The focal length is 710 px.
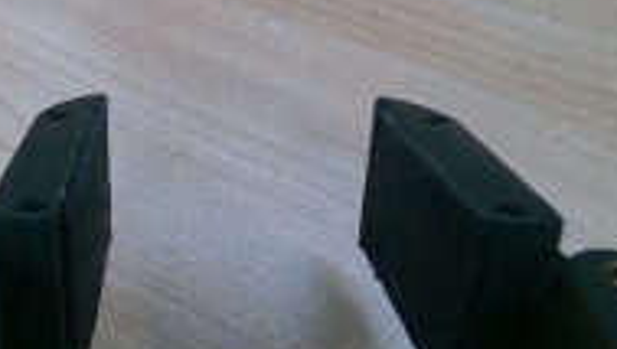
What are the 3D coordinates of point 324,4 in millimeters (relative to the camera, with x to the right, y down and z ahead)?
(3, -36, 152)

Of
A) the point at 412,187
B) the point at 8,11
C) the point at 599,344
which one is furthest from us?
the point at 8,11

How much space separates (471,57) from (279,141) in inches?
1.76

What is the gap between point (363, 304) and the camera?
4.74 inches

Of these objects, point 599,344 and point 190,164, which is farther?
point 190,164

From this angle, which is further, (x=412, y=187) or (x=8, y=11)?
(x=8, y=11)

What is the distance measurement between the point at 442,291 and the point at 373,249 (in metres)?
0.035

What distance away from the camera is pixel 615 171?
14.0cm

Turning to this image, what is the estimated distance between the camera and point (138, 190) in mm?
125

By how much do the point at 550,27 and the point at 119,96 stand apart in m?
0.090

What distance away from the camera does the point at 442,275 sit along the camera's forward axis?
0.085 meters

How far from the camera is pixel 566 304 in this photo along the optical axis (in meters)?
0.074

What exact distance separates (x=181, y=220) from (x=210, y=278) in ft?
0.039

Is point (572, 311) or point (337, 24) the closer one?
point (572, 311)

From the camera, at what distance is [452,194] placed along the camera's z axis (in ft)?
0.270

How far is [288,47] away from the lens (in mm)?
145

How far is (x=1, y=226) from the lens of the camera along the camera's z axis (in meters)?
0.069

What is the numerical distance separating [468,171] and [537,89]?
69 mm

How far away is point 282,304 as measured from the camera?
118 millimetres

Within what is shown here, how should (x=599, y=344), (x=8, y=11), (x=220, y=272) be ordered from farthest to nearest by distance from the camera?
(x=8, y=11) → (x=220, y=272) → (x=599, y=344)

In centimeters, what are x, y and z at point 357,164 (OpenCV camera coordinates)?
(0.8, -0.2, 13.4)

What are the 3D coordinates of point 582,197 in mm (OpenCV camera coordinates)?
(47, 4, 136)
